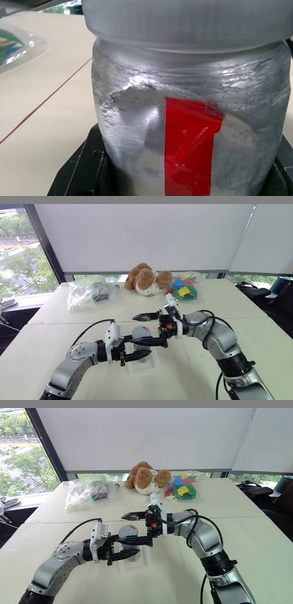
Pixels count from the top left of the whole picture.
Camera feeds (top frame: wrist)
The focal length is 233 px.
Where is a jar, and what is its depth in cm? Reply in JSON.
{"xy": [191, 148], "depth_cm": 5.5}
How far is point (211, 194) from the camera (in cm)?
6.0
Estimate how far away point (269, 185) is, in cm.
6.5
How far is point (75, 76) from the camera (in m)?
0.344
